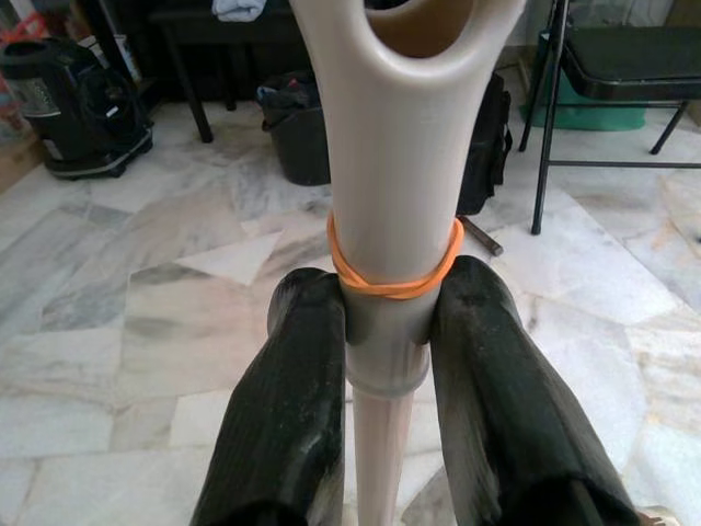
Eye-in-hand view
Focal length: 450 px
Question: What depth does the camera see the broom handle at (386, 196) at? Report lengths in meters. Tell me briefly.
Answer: It's 0.066 meters away.

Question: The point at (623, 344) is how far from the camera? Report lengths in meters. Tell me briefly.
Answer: That's 0.923 meters.

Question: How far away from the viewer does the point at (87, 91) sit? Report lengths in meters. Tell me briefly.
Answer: 1.375 meters.

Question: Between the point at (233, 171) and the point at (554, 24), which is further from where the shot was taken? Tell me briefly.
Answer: Probably the point at (233, 171).

